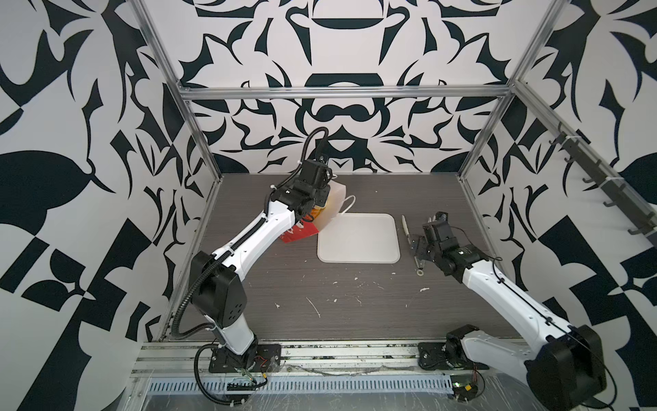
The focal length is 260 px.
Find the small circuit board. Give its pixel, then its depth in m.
(464, 388), 0.711 m
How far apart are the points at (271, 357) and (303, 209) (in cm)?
46.8
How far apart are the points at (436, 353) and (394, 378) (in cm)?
14.1
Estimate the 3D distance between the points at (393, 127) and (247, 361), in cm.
95.9
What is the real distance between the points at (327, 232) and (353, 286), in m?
0.227
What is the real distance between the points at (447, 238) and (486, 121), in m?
0.684
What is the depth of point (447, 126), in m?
1.086
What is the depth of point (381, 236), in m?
1.017
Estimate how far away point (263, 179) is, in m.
1.253
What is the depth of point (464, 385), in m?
0.718
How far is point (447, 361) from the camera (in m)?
0.734
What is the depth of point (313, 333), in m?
0.801
